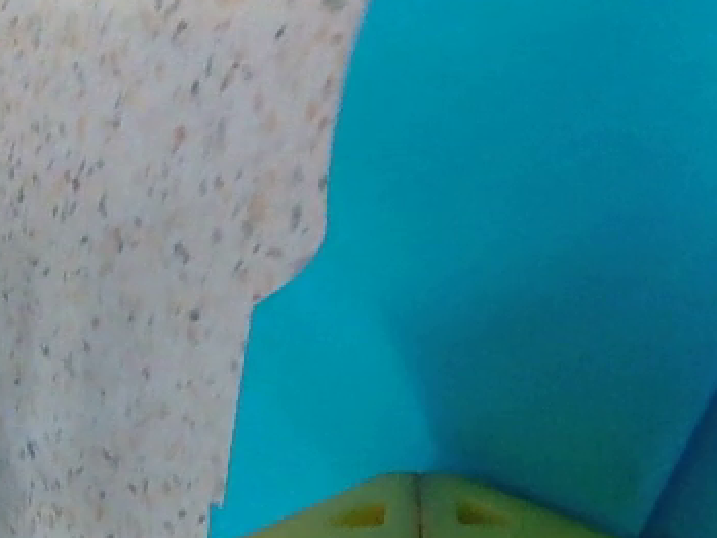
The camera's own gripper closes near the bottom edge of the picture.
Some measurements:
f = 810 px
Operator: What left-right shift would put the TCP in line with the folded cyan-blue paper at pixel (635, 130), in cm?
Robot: Estimate: 1.8 centimetres right.
